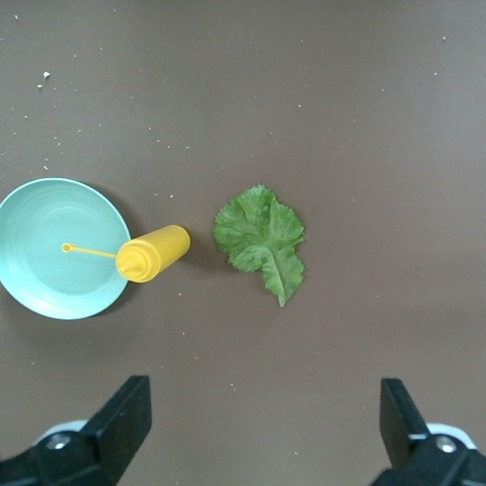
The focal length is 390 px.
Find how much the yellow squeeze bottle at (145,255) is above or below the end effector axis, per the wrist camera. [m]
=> The TCP, moving up or down in the tool frame to center on the yellow squeeze bottle at (145,255), needs to go 0.020 metres up.
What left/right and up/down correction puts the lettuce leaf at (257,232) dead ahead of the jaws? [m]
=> Relative to where the gripper currently aims, the lettuce leaf at (257,232) lies 0.038 metres left and 0.032 metres up.
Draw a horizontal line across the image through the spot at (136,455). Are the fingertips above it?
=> Yes.
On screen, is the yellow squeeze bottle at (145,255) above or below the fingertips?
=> In the photo, the yellow squeeze bottle at (145,255) is above the fingertips.
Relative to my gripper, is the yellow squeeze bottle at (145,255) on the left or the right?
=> Horizontally, the yellow squeeze bottle at (145,255) is offset from the gripper to the left.
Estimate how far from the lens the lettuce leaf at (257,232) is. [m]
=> The distance from the camera to the lettuce leaf at (257,232) is 0.547 metres.
